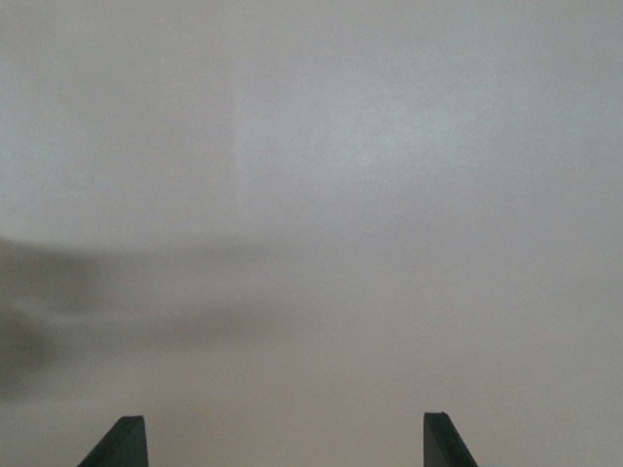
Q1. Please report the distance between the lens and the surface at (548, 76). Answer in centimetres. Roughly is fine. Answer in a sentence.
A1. The camera is 60 cm from the surface at (548, 76).

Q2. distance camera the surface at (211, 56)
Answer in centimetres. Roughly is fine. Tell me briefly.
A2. 59 cm.

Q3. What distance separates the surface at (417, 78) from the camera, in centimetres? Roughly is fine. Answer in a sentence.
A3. It's about 60 cm away.

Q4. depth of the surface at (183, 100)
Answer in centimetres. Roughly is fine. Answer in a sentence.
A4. That's 60 cm.

